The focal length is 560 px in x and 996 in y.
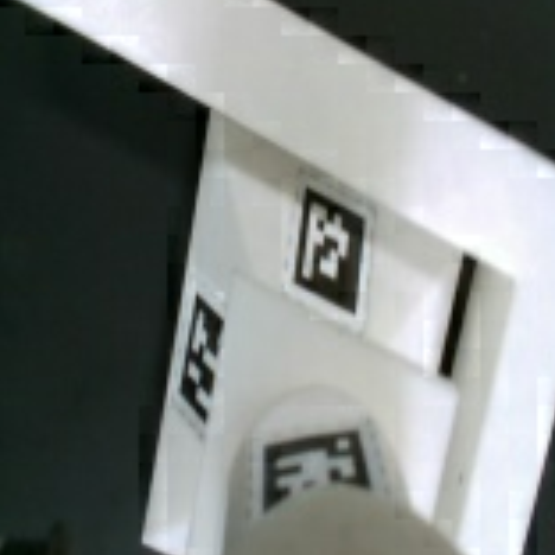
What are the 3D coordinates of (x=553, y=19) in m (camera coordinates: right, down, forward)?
(0.091, -0.048, 0.185)

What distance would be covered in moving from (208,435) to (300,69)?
2.49 inches

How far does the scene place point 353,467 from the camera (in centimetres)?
11.1

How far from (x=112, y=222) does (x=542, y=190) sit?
136 mm

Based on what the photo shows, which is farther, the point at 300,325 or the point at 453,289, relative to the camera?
the point at 453,289

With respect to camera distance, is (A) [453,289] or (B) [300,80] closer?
(B) [300,80]

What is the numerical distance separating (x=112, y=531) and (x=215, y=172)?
8.3 cm

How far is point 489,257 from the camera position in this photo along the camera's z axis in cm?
16.5

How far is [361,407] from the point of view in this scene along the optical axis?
5.11 inches

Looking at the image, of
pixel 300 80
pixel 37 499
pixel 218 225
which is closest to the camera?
pixel 300 80

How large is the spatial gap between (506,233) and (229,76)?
85 millimetres

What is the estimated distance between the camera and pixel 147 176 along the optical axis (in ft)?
0.62

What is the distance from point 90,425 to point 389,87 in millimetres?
120

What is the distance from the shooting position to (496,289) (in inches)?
6.85

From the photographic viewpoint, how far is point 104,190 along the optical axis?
0.620ft

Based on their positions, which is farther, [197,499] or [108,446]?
[108,446]

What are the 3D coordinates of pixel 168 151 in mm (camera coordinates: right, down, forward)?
(-36, -24, 188)

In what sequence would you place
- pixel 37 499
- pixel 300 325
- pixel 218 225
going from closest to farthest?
1. pixel 300 325
2. pixel 218 225
3. pixel 37 499

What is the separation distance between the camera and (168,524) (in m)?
0.19

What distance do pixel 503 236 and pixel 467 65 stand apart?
40mm

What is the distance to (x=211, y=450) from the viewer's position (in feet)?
0.44

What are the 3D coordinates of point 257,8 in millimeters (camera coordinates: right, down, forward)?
(-5, -42, 155)

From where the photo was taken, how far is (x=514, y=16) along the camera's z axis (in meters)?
0.18
